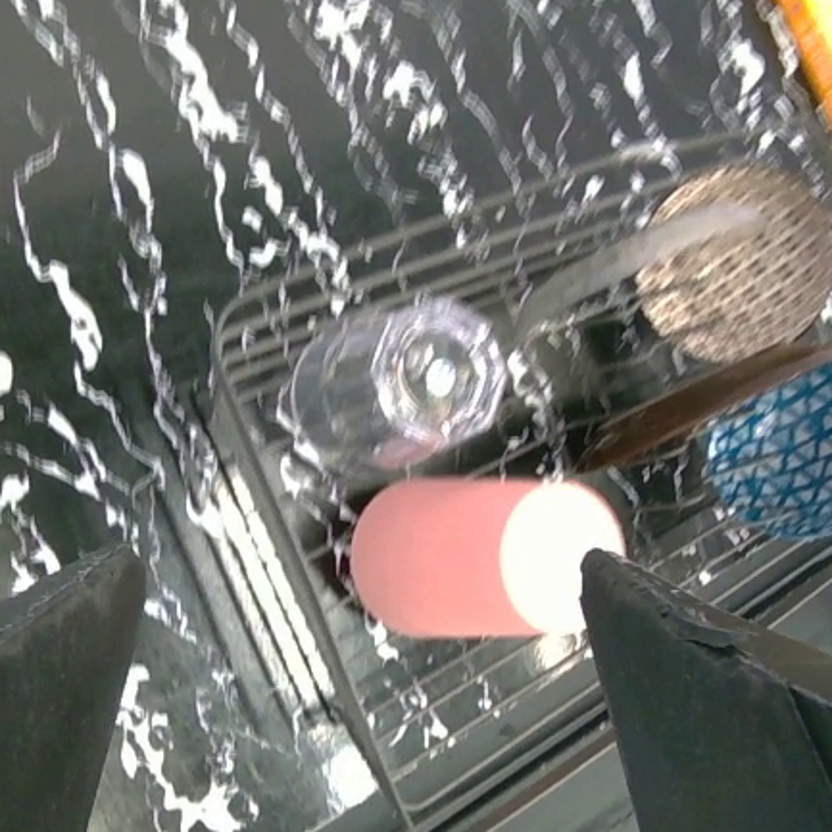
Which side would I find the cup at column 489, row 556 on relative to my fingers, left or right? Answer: Right for the cup at column 489, row 556.
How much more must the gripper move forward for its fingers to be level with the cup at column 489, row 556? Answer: Something like 8.3 cm.
